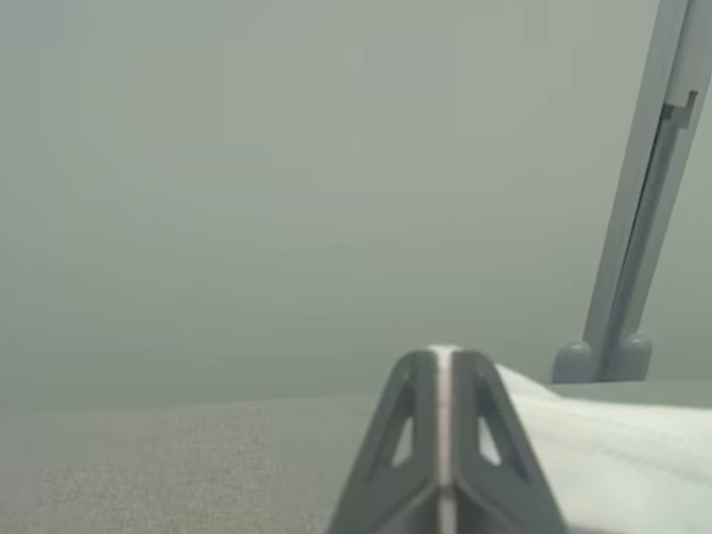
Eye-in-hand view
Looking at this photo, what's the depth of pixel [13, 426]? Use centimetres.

37.2 centimetres

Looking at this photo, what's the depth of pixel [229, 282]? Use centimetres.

63.7 centimetres

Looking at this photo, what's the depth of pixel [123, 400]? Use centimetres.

66.0 centimetres

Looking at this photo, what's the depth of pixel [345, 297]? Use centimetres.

66.0 centimetres

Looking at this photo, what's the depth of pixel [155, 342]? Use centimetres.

64.6 centimetres

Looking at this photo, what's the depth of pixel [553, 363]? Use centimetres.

73.8 centimetres

